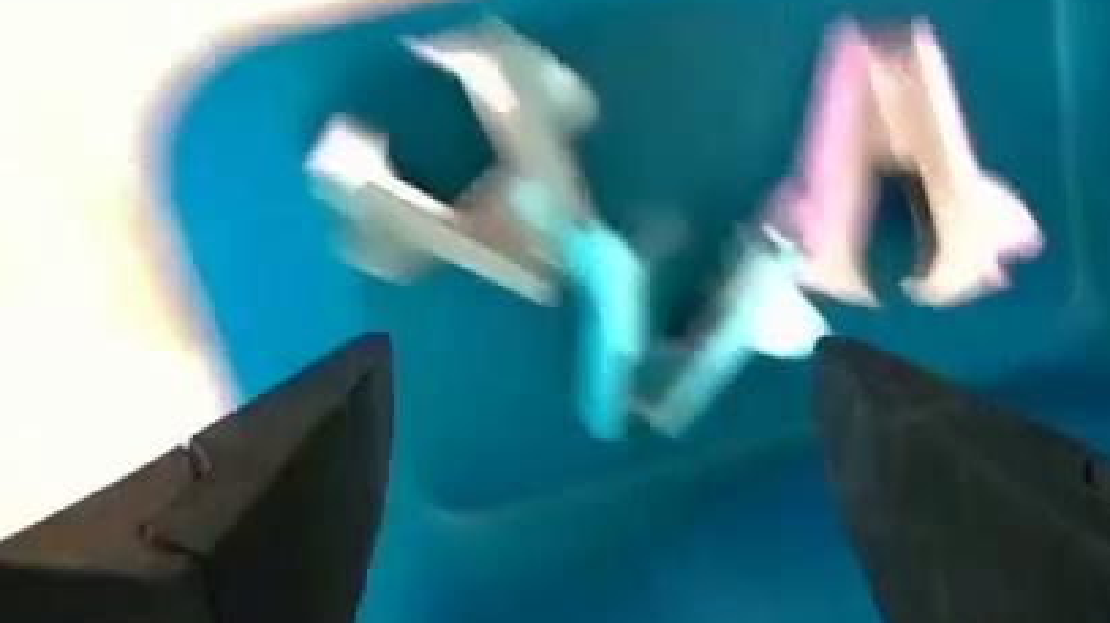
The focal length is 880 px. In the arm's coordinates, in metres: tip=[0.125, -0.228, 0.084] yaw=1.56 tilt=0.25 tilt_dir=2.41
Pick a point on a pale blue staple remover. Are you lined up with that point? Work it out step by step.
Pale blue staple remover: pixel (599, 297)
Going straight down, the gripper lands at: (519, 277)
Offset right in the picture ~ 0.012 m
Offset up in the picture ~ -0.001 m
Picture right, in the arm's axes = (cos(yaw), sin(yaw)) = (cos(1.56), sin(1.56)) = (0.011, 1.000)
Picture up, in the arm's axes = (-sin(yaw), cos(yaw)) = (-1.000, 0.011)
Move = offset right * picture right + offset up * picture up = 0.012 * (0.011, 1.000) + (-0.001) * (-1.000, 0.011) = (0.001, 0.012) m
Target = tip + move = (0.125, -0.228) + (0.001, 0.012) = (0.126, -0.216) m
Length of the move = sqrt(0.001**2 + 0.012**2) = 0.012 m
Lined up (within 0.02 m)? 0.012 < 0.02, so yes
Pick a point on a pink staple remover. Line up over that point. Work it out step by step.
Pink staple remover: pixel (888, 175)
Going straight down, the gripper lands at: (519, 277)
Offset right in the picture ~ 0.079 m
Offset up in the picture ~ 0.020 m
Picture right, in the arm's axes = (cos(yaw), sin(yaw)) = (cos(1.56), sin(1.56)) = (0.011, 1.000)
Picture up, in the arm's axes = (-sin(yaw), cos(yaw)) = (-1.000, 0.011)
Move = offset right * picture right + offset up * picture up = 0.079 * (0.011, 1.000) + 0.020 * (-1.000, 0.011) = (-0.019, 0.079) m
Target = tip + move = (0.125, -0.228) + (-0.019, 0.079) = (0.106, -0.149) m
Length of the move = sqrt((-0.019)**2 + 0.079**2) = 0.081 m
Lined up already (within 0.02 m)? 0.081 >= 0.02, so no
